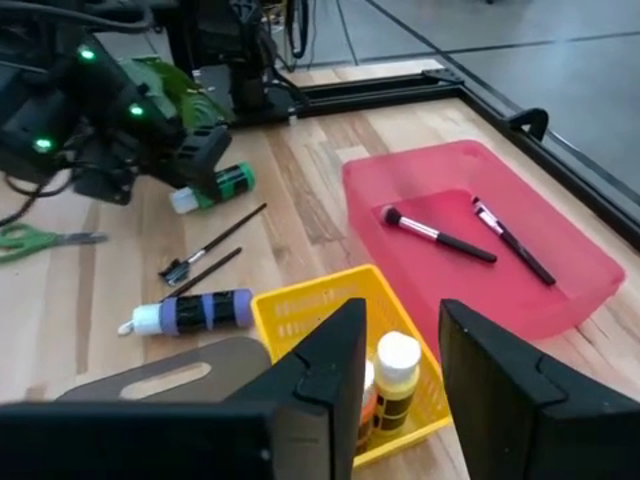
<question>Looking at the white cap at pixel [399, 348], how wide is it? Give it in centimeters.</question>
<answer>2.7</answer>
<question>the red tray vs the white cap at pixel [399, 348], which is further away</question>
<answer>red tray</answer>
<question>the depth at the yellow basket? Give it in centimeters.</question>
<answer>37.3</answer>
